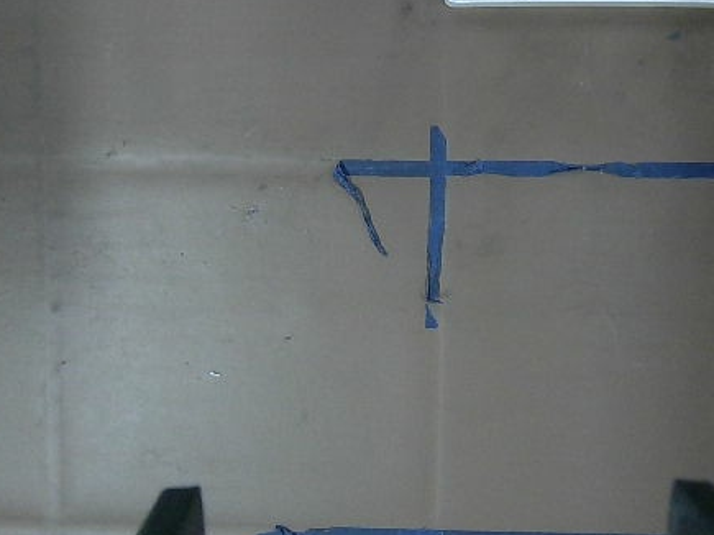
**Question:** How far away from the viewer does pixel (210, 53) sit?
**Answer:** ~47.0 centimeters

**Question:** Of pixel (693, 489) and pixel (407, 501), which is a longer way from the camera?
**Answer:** pixel (407, 501)

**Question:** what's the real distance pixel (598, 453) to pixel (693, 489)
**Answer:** ~37.2 centimeters

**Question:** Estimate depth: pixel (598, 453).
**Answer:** ~49.1 centimeters

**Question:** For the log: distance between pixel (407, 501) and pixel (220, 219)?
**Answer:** ~21.8 centimeters

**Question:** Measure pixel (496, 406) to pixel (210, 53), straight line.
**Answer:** ~28.6 centimeters

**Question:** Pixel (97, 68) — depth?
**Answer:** ~47.6 centimeters

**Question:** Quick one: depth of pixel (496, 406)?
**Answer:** ~49.0 centimeters

